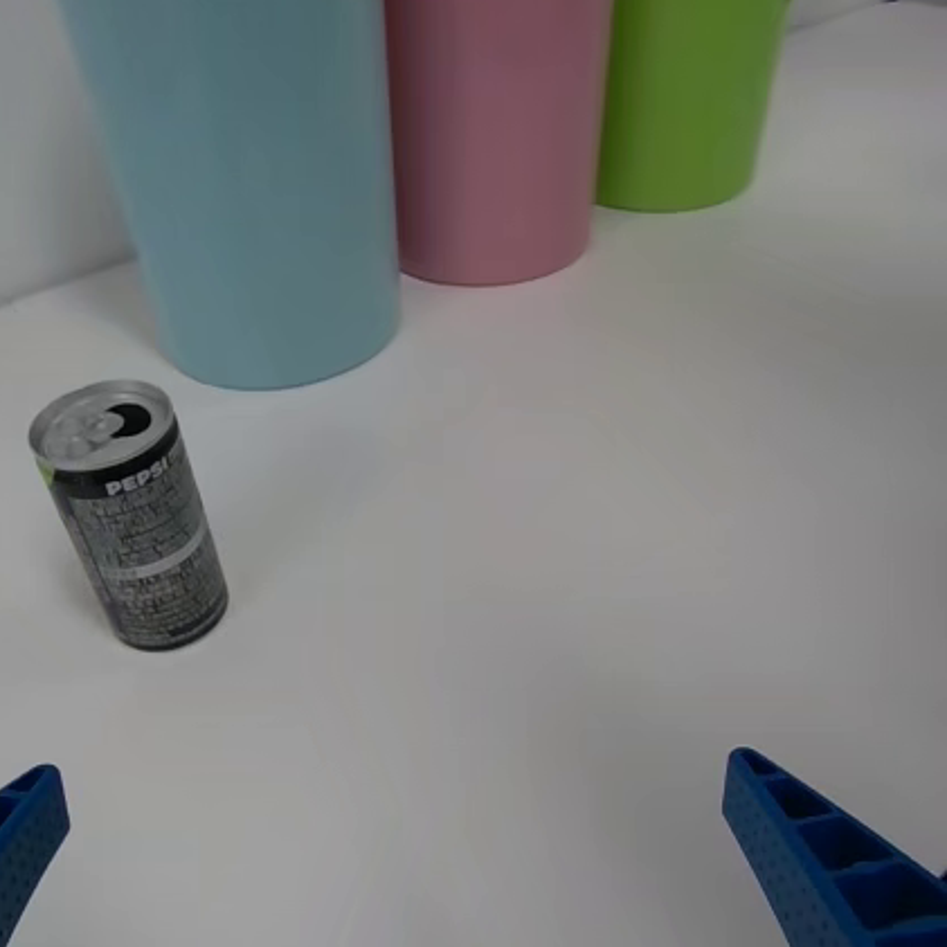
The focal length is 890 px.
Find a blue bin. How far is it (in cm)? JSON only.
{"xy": [237, 82], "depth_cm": 39.1}
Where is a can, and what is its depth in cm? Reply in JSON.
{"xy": [120, 471], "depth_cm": 30.8}
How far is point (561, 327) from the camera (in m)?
0.53
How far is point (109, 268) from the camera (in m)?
0.63
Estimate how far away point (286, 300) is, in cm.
47.0
